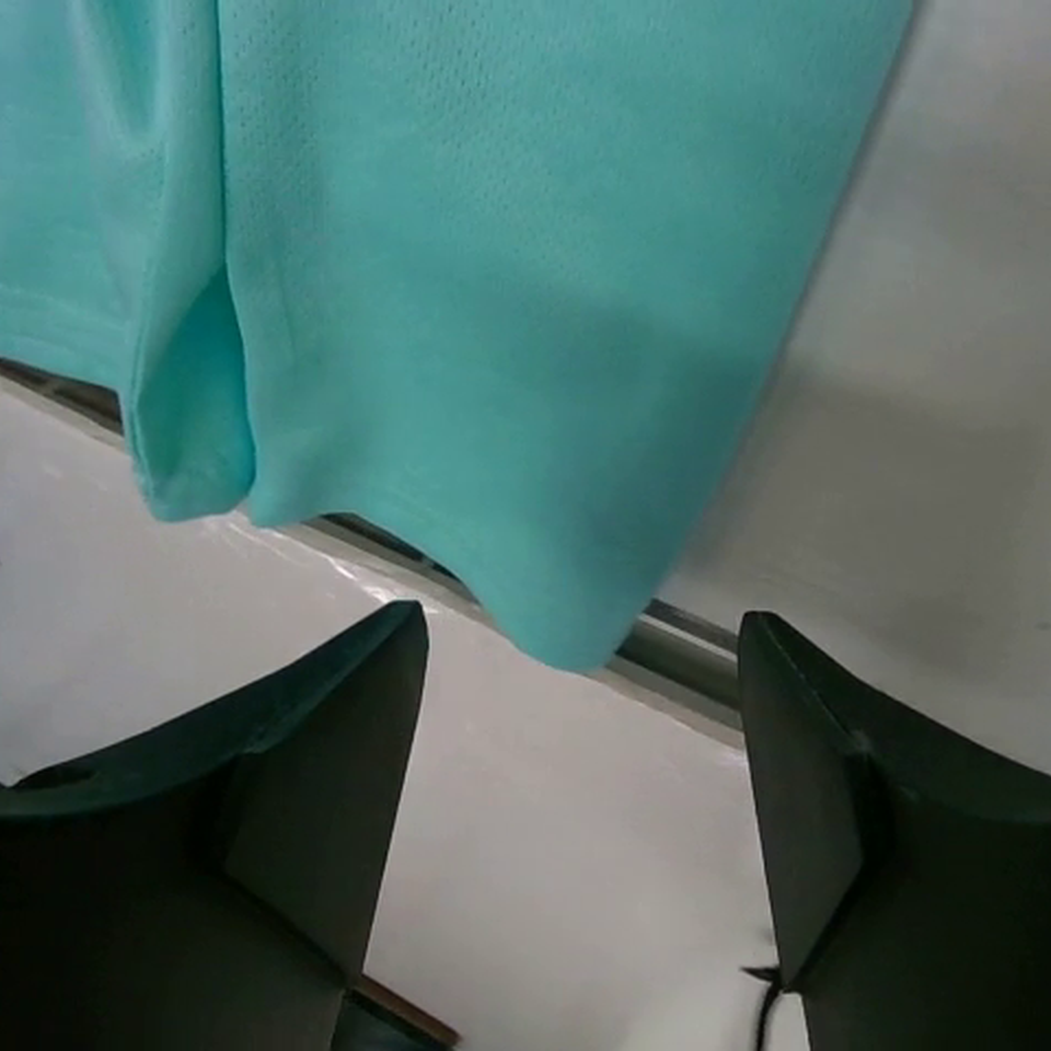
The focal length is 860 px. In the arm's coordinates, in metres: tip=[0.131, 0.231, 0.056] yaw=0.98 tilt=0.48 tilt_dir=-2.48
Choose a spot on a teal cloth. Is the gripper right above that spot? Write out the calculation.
Teal cloth: pixel (447, 272)
Going straight down, the gripper lands at: (678, 492)
Error right in the image: about -0.049 m
Error up in the image: about 0.039 m
Image right, in the arm's axes = (cos(yaw), sin(yaw)) = (cos(0.98), sin(0.98)) = (0.557, 0.830)
Image up, in the arm's axes = (-sin(yaw), cos(yaw)) = (-0.830, 0.557)
Move = error right * image right + error up * image up = -0.049 * (0.557, 0.830) + 0.039 * (-0.830, 0.557) = (-0.060, -0.019) m
Goal = tip + move = (0.131, 0.231) + (-0.060, -0.019) = (0.071, 0.212) m
Length of the move = sqrt((-0.060)^2 + (-0.019)^2) = 0.063 m
Lined up (within 0.02 m)? 0.063 >= 0.02, so no
